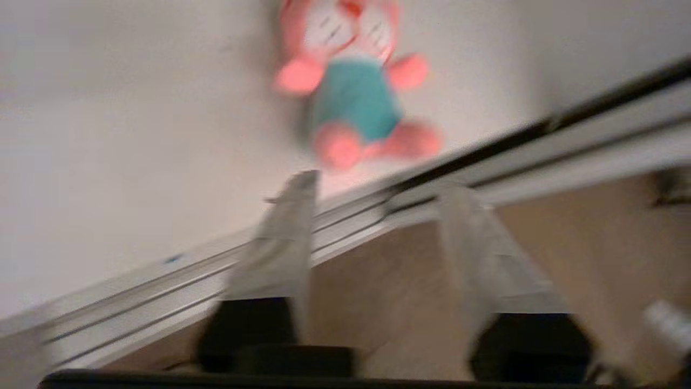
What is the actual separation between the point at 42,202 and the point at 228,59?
7.80 inches

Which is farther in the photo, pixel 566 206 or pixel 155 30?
pixel 566 206

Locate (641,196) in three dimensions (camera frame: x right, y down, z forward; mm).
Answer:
(1428, -8, 1678)

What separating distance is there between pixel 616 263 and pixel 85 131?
5.888ft

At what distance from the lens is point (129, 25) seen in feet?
1.034

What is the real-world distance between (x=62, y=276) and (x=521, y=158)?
607 millimetres

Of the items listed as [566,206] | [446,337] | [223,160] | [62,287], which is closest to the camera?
[62,287]

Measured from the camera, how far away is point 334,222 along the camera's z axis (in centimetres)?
86.9

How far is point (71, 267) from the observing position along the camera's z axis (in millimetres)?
251

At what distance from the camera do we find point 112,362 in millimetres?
615

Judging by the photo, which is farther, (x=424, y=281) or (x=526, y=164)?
(x=424, y=281)

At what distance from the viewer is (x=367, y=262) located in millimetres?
968

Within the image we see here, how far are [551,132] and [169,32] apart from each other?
0.539 meters

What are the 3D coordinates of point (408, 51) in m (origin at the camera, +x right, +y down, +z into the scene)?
(0.084, -0.194, 0.463)

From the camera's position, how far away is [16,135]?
25.8 centimetres

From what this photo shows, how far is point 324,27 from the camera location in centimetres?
33.0

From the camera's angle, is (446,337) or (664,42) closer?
(664,42)

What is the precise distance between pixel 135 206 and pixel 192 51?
15.8cm

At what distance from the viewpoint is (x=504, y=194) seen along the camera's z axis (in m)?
0.584

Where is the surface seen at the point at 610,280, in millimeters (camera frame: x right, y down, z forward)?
(1059, 328, 1391)

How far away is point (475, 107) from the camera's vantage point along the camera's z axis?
1.614 feet

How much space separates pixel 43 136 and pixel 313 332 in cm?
71.7

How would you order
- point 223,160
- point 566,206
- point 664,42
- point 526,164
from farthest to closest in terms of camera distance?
point 566,206 > point 526,164 > point 664,42 > point 223,160
